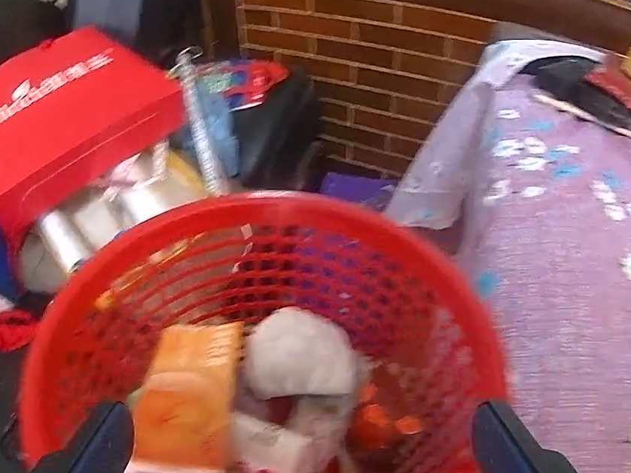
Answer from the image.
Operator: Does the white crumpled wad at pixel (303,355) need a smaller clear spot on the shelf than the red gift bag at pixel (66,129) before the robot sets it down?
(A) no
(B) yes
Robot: (B) yes
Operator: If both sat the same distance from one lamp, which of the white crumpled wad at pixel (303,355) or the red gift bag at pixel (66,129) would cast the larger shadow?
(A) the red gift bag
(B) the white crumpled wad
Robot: (A) the red gift bag
